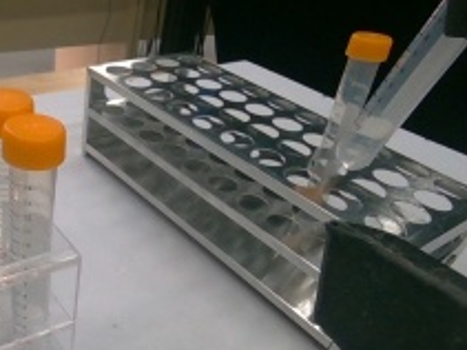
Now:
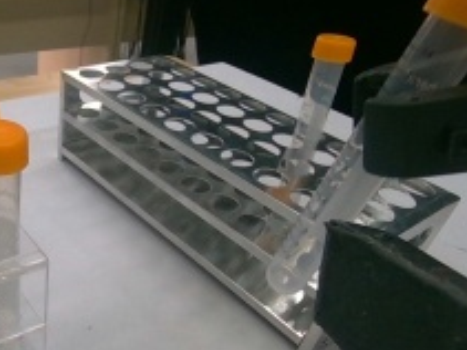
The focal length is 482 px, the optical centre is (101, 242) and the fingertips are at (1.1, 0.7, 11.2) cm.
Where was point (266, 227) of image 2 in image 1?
[293, 227]
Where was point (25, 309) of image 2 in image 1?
[54, 305]
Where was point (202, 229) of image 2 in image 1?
[227, 228]
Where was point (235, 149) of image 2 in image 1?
[265, 148]
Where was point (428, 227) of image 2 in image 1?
[463, 231]
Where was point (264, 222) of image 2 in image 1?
[291, 222]
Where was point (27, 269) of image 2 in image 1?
[59, 265]
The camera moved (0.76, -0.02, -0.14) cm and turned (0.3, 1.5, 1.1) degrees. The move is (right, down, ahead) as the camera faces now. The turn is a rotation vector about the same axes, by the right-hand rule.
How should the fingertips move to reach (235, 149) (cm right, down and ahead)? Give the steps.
Match in image 1: (265, 148)
Lens distortion: small
Corrected for the turn = (265, 148) rotated by (-0.3, -1.5, -1.1) degrees = (249, 148)
Shift in x = 249 - 235 = 14 px
Pixels from centre = 249 - 101 = 148 px
Depth = (focal length * move right - pixels from centre * move ahead) / shift = (482 * 0.76 - 148 * (-0.14)) / 14 = (366.32 - (-20.72)) / 14 = 387.04 / 14 = 27.6 cm
Right of the camera = (x - centre x) * depth / focal length = (235 - 101) * 27.6 / 482 = 7.7 cm
Down from the camera = (y - centre y) * depth / focal length = (149 - 242) * 27.6 / 482 = -5.3 cm
Offset = (right, down, depth) - fingertips = (7.7, -5.3, 27.6) - (1.1, 0.7, 11.2) = (6.6, -6.0, 16.4) cm
Between the fingers? no
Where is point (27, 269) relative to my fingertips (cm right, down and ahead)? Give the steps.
Match in image 1: (59, 265)
Lens distortion: small
Corrected for the turn = (59, 265) rotated by (-0.3, -1.5, -1.1) degrees = (47, 269)
Shift in x = 47 - 27 = 20 px
Pixels from centre = 47 - 101 = -54 px
Depth = (focal length * move right - pixels from centre * move ahead) / shift = (482 * 0.76 - (-54) * (-0.14)) / 20 = (366.32 - 7.56) / 20 = 358.76 / 20 = 17.9 cm
Right of the camera = (x - centre x) * depth / focal length = (27 - 101) * 17.9 / 482 = -2.7 cm
Down from the camera = (y - centre y) * depth / focal length = (269 - 242) * 17.9 / 482 = 1.0 cm
Offset = (right, down, depth) - fingertips = (-2.7, 1.0, 17.9) - (1.1, 0.7, 11.2) = (-3.8, 0.3, 6.7) cm
Between the fingers? no
